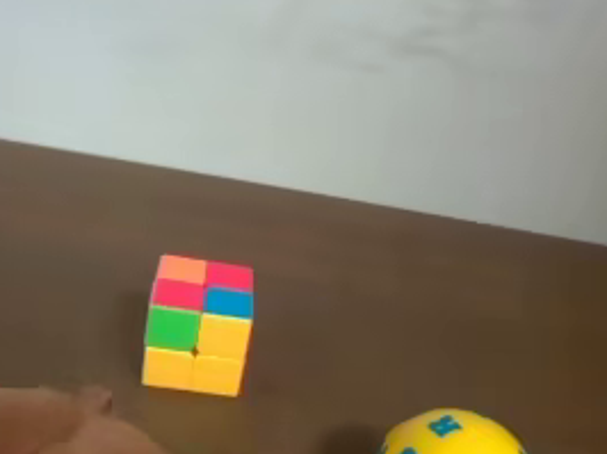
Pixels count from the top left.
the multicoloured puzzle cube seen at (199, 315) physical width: 0.048 m
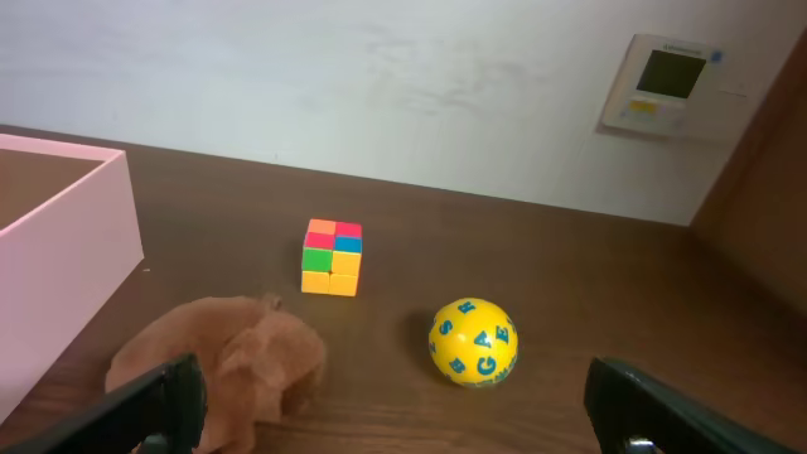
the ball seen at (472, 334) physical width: 0.062 m
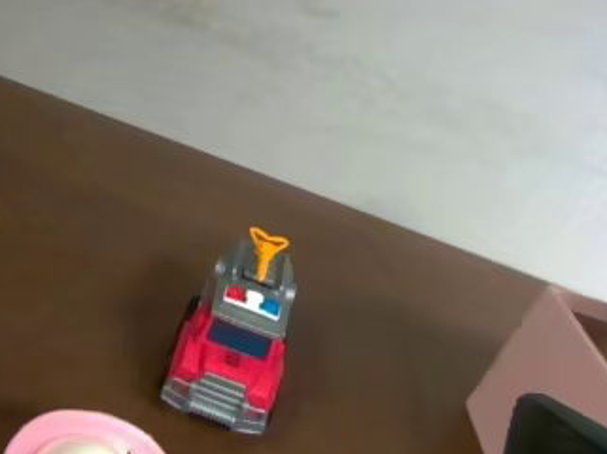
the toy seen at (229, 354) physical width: 0.053 m
